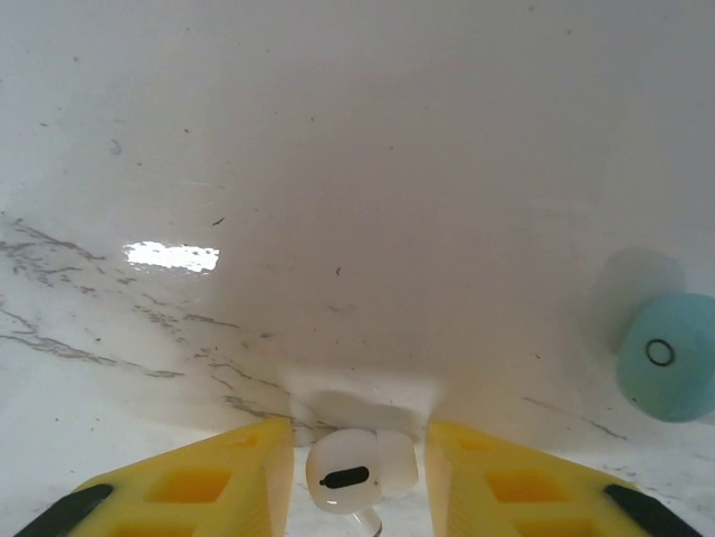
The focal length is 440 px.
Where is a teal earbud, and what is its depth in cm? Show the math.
Position in the image: (666, 355)
Opposite edges: (665, 297), (665, 421)
Size in pixels = 421 - 297 = 124 px
Actual size ≈ 1.9 cm
Distance from the camera = focal length · actual size / size in pixels = 440 · 1.9 / 124 = 6.7 cm
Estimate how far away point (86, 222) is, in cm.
7.1
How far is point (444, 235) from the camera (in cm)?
6.8
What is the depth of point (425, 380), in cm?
8.4
